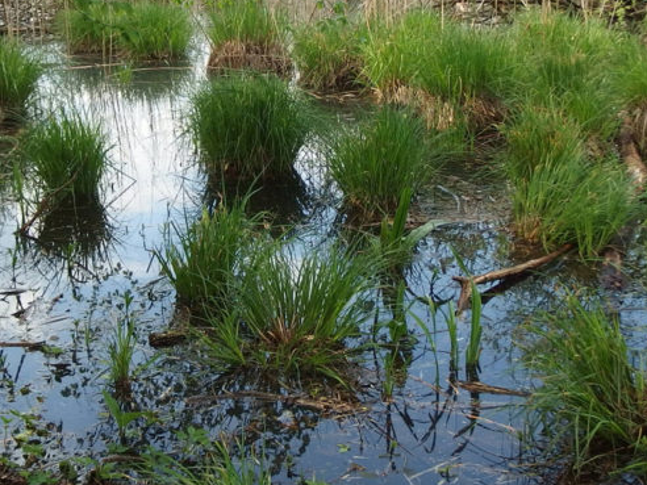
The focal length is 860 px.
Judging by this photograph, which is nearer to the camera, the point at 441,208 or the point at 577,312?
the point at 577,312

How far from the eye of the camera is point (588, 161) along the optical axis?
5.37 m

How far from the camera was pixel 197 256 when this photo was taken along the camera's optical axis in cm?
393

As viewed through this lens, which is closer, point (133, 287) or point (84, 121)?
point (133, 287)

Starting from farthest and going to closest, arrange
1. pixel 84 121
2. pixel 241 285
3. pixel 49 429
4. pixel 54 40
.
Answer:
pixel 54 40
pixel 84 121
pixel 241 285
pixel 49 429

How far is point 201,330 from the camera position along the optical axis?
3.68m

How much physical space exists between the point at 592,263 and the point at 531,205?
1.46 feet

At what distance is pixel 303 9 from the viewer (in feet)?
32.8

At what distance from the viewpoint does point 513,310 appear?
3966 millimetres

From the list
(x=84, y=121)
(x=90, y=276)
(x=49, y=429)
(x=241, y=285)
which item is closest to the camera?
(x=49, y=429)

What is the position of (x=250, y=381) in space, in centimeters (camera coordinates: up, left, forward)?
(-54, 29, 342)

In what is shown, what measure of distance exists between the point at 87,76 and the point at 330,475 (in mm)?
7523

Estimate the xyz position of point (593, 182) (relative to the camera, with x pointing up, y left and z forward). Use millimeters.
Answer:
(333, -1462, 4701)

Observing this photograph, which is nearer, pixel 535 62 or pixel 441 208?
pixel 441 208

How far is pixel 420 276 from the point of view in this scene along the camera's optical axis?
4.37m

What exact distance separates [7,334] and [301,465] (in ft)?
5.24

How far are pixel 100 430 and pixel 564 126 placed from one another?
142 inches

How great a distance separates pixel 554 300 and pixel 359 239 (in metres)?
1.11

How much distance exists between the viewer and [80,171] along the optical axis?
17.5 ft

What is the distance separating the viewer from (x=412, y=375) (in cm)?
347

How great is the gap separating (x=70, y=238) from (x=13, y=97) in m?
2.81

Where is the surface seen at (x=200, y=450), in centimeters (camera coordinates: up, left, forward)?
(-70, 42, 296)

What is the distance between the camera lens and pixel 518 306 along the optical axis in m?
4.00
